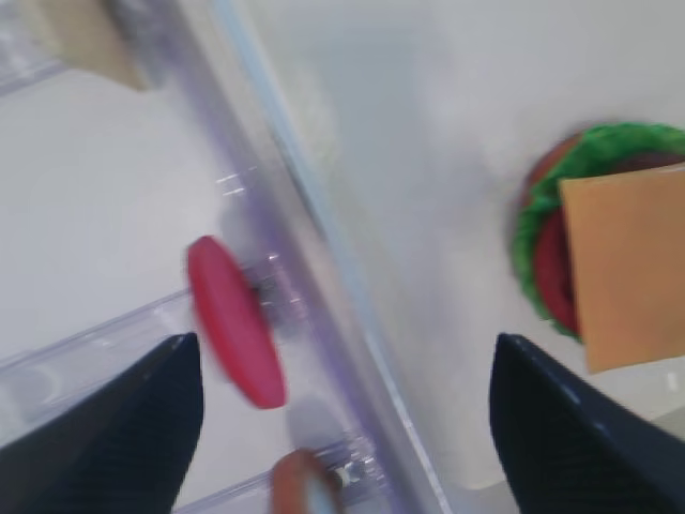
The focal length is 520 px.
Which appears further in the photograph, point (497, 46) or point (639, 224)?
point (497, 46)

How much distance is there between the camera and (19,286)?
26.7 centimetres

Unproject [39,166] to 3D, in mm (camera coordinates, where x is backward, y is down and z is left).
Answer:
(-254, -32, 146)

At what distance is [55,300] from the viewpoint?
10.63 inches

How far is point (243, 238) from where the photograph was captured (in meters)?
0.268

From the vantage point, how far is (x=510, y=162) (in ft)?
0.877

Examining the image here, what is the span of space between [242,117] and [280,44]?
3.9 centimetres

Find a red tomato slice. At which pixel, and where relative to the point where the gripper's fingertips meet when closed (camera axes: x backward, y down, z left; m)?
[234, 321], offset (-0.092, 0.008, 0.045)

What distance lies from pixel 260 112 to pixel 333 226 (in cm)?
6.5

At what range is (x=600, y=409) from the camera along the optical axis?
8.4cm

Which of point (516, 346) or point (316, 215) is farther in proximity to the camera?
point (316, 215)

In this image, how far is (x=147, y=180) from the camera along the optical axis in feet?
0.848

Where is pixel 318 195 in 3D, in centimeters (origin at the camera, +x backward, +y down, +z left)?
(-26.0, -1.9, 1.3)

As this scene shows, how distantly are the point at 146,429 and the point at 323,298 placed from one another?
0.183m

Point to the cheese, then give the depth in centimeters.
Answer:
(625, 274), 22.3 centimeters

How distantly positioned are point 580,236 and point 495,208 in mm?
57

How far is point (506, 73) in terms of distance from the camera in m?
0.258

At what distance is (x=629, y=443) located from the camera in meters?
0.074

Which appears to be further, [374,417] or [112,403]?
[374,417]
